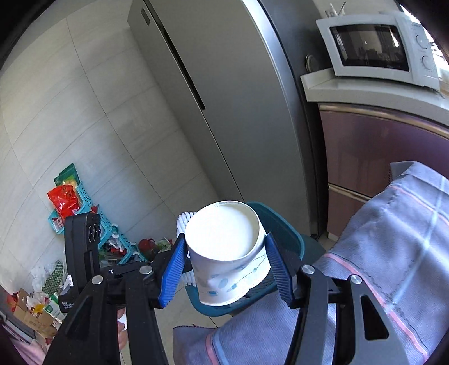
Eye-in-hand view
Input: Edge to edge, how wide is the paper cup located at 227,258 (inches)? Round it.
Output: 2
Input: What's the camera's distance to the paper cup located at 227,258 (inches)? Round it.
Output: 4
